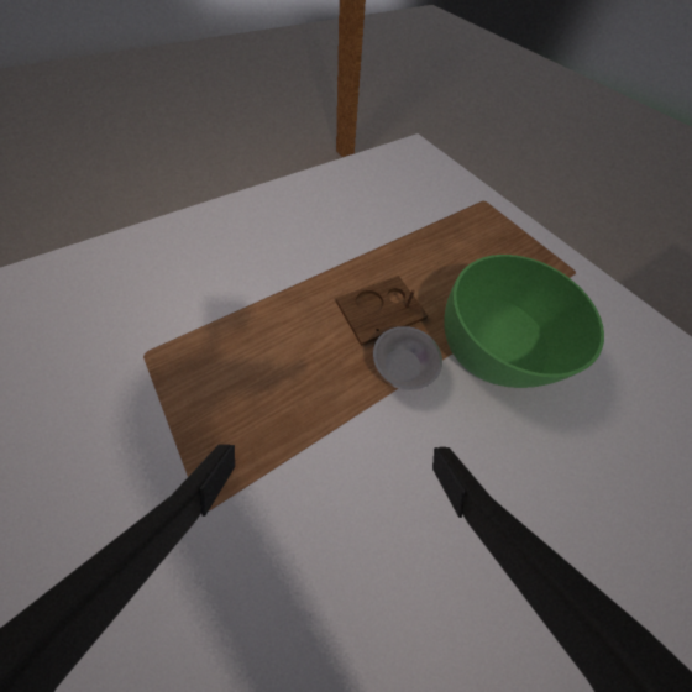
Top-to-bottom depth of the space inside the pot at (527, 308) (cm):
7.3
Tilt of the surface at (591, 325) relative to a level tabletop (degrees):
88
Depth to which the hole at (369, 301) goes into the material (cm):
0.7
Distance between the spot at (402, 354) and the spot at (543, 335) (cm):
22.1
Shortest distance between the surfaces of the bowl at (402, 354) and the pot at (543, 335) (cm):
2.0
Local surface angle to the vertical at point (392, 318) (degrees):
90
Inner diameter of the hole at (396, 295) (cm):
2.8
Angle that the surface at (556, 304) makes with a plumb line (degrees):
11
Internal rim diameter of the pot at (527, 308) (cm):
17.8
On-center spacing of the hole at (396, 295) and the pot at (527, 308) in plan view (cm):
16.1
